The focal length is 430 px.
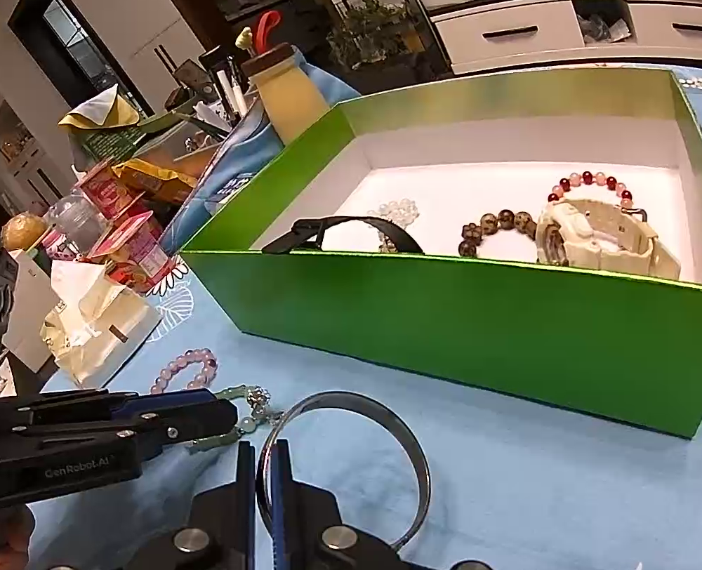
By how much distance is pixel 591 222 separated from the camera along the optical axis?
8.58 inches

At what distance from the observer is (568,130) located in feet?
0.88

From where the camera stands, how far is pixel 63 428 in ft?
0.45

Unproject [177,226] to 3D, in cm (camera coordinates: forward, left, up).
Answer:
(44.8, 18.8, 6.8)

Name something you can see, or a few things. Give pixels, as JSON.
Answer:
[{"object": "silver bangle", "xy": [402, 448]}]

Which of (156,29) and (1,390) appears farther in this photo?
(156,29)

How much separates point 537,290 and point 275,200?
0.22 meters

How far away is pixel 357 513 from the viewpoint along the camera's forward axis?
0.16 meters

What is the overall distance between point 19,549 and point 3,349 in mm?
575

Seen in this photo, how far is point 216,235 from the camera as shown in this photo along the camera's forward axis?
0.876 ft

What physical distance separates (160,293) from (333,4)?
2.10 metres

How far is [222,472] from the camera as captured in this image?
198 millimetres

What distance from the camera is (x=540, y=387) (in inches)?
6.25

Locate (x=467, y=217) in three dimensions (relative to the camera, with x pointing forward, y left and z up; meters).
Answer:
(0.282, -0.079, 0.046)

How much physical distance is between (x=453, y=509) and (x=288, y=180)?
249 millimetres

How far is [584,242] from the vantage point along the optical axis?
0.17m

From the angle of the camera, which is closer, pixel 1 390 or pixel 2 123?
pixel 1 390

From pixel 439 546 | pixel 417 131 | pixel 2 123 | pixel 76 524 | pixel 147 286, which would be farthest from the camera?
pixel 2 123
